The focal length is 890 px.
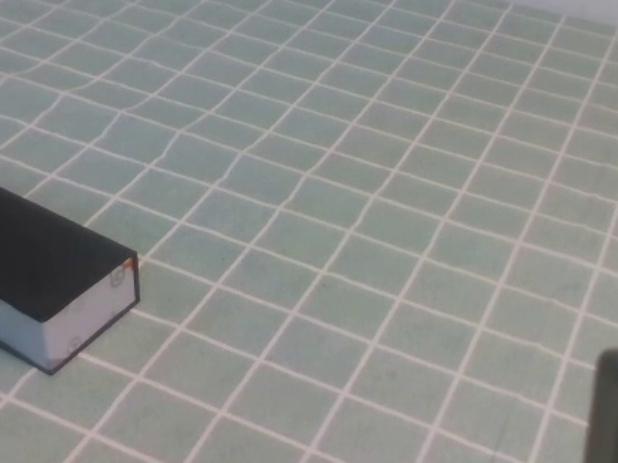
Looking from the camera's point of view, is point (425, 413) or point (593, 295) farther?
point (593, 295)

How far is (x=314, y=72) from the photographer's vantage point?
0.701 m

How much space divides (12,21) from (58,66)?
83 millimetres

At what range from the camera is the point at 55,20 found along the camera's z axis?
2.418 ft

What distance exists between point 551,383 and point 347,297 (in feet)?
0.388

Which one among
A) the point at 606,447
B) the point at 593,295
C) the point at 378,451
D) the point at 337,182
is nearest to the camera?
the point at 606,447

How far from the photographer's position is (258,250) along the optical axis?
528mm

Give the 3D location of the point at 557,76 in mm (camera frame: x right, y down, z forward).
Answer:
(199, -124, 721)

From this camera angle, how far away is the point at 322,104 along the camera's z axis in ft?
2.176

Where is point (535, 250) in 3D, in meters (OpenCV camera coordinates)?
(0.138, 0.012, 0.545)

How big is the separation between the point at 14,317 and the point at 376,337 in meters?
0.184

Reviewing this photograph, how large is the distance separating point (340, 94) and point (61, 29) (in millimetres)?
235

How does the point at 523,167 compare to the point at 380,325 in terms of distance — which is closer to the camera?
the point at 380,325

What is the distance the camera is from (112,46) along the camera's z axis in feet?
2.327

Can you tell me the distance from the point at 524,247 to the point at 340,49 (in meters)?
0.266

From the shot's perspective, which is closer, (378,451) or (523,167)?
(378,451)

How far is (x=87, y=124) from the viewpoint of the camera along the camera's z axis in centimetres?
62.0

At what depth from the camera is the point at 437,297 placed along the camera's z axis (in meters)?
0.507

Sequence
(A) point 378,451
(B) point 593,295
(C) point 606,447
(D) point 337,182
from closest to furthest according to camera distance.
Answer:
1. (C) point 606,447
2. (A) point 378,451
3. (B) point 593,295
4. (D) point 337,182

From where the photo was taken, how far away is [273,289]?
50.3cm

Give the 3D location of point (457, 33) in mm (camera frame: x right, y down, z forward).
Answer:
(127, -169, 769)

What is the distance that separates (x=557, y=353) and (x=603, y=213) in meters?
0.140

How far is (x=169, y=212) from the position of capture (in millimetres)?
552
